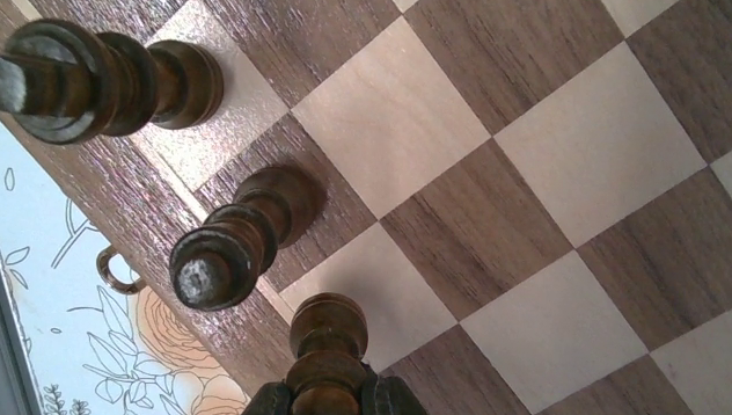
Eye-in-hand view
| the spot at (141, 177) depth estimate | 11.2 cm. |
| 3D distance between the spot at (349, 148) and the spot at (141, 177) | 4.9 cm. |
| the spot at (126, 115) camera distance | 7.2 cm. |
